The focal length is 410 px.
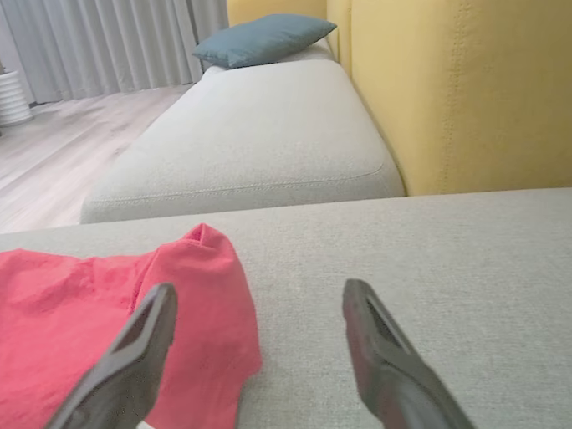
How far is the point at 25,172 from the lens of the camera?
2.036m

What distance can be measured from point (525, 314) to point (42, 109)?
419.9 centimetres

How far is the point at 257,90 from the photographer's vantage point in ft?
3.804

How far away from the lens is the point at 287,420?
0.228 metres

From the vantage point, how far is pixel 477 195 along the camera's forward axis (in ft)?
1.633

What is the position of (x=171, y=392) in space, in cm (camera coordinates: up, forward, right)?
(-9.1, 19.9, -5.9)

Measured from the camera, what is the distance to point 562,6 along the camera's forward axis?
489 millimetres

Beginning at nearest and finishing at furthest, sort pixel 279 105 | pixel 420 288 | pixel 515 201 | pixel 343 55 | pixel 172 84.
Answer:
1. pixel 420 288
2. pixel 515 201
3. pixel 279 105
4. pixel 343 55
5. pixel 172 84

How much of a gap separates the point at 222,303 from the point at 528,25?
1.596 feet

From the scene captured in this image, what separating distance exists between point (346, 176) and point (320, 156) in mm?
60

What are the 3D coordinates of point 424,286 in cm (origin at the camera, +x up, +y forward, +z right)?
(-5.6, 32.0, 10.6)

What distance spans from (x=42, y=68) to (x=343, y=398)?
4.453 m

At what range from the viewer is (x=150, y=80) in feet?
12.464

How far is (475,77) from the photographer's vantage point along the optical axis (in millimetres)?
536

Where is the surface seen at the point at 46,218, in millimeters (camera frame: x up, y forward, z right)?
(-12, 1482, -899)

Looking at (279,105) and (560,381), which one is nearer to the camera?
(560,381)

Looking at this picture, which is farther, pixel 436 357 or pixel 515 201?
pixel 515 201

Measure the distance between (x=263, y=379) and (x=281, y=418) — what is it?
0.030 m

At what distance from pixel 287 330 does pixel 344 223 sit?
6.77 inches

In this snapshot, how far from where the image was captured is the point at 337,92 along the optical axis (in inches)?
42.44

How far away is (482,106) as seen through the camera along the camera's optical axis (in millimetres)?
547

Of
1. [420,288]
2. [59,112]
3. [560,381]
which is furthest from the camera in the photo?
[59,112]

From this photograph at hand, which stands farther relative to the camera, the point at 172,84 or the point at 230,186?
the point at 172,84
